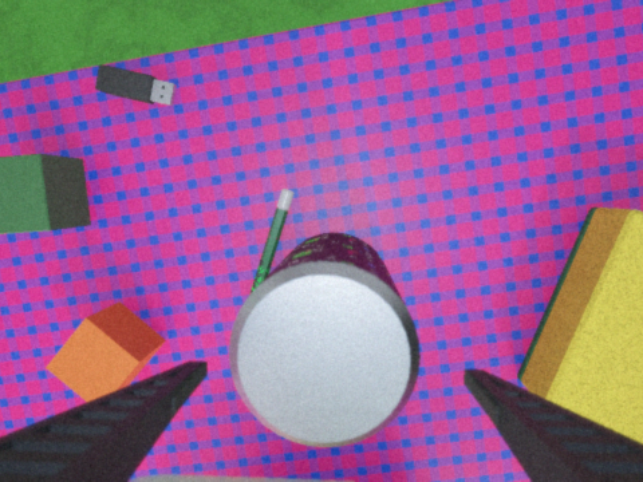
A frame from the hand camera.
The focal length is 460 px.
Query: Find the difference in distance from the camera, the pencil seen at (x=272, y=238) versus the can seen at (x=326, y=344).
A: 4 centimetres B: 7 centimetres C: 11 centimetres
Result: C
Query: Is it more than 10 centimetres from the camera to the block seen at (x=105, y=352)?
A: Yes B: No
Result: A
Query: How far does the camera sit from the sponge seen at (x=638, y=324)?
A: 23 centimetres B: 15 centimetres
Result: A
Query: Nearer to camera: point (x=399, y=4), or point (x=209, y=119)?
A: point (x=209, y=119) B: point (x=399, y=4)
Result: A
Query: Checking: how far is point (x=390, y=52) from my camera right now?
A: 26 centimetres B: 52 centimetres C: 104 centimetres
Result: A
Query: Compute the depth of the USB stick seen at (x=134, y=86) in camera coordinates.
A: 275 centimetres B: 26 centimetres C: 57 centimetres D: 125 centimetres
Result: B
Query: What distance separates the sponge seen at (x=638, y=324) from the USB stick seen at (x=134, y=86)?
A: 29 centimetres B: 19 centimetres
Result: A
Query: Depth of point (x=608, y=67) from the viewer?
A: 12 centimetres B: 25 centimetres C: 6 centimetres
Result: B
